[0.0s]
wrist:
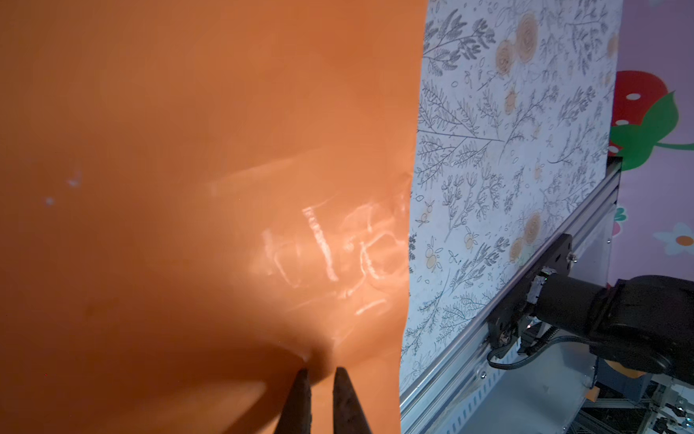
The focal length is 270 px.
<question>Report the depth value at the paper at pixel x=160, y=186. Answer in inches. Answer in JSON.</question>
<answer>{"estimate_in": 2.1}</answer>
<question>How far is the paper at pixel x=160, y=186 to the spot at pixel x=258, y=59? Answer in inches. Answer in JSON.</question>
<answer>{"estimate_in": 1.3}</answer>
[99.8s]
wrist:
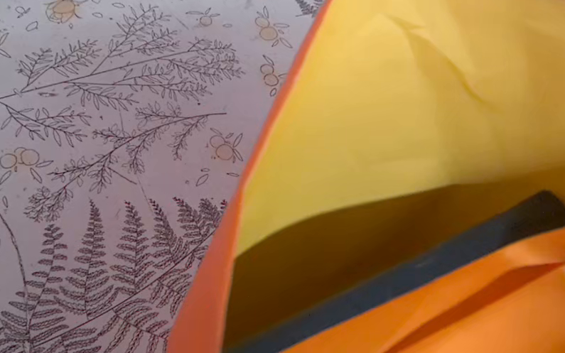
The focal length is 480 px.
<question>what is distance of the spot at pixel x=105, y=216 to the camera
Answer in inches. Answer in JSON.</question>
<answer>{"estimate_in": 9.1}</answer>
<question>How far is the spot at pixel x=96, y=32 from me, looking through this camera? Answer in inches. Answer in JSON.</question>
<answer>{"estimate_in": 10.8}</answer>
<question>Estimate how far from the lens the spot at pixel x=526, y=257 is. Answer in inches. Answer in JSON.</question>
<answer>{"estimate_in": 5.1}</answer>
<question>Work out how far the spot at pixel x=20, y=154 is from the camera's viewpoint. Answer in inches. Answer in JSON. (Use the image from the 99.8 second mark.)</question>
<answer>{"estimate_in": 9.1}</answer>
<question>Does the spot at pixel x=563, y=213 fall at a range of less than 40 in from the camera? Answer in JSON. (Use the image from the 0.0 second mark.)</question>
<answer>{"estimate": true}</answer>
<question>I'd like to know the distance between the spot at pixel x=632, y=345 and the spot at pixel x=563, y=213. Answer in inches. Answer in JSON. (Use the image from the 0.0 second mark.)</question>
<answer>{"estimate_in": 6.8}</answer>
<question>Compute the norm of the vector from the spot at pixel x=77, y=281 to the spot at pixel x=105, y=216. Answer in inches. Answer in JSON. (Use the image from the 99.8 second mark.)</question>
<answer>{"estimate_in": 1.3}</answer>
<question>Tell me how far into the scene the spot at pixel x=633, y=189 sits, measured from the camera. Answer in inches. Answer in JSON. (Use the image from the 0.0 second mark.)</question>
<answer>{"estimate_in": 19.8}</answer>
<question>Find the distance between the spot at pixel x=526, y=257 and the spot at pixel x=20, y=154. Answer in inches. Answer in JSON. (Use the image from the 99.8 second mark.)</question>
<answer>{"estimate_in": 8.8}</answer>
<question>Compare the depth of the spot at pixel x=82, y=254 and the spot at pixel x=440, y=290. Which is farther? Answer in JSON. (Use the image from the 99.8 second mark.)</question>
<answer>{"estimate": "spot at pixel x=82, y=254"}</answer>
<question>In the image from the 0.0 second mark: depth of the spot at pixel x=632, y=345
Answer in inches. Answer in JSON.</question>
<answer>{"estimate_in": 11.1}</answer>
